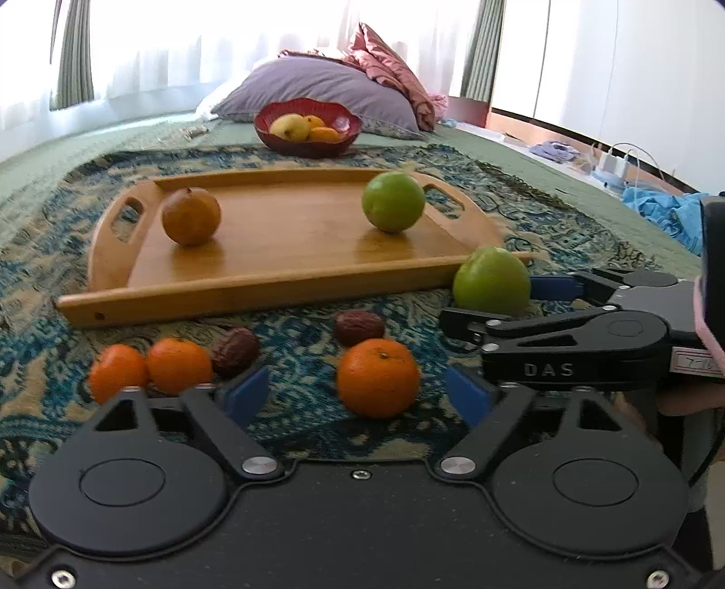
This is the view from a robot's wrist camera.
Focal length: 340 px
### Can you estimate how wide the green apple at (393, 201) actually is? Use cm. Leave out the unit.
6.0

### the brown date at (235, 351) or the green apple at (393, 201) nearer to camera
brown date

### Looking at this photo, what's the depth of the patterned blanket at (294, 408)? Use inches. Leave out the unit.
6.1

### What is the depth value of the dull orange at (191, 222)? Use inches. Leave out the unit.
9.4

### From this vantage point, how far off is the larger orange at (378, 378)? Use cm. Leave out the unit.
14.9

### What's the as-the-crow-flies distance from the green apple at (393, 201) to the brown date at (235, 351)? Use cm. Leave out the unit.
19.1

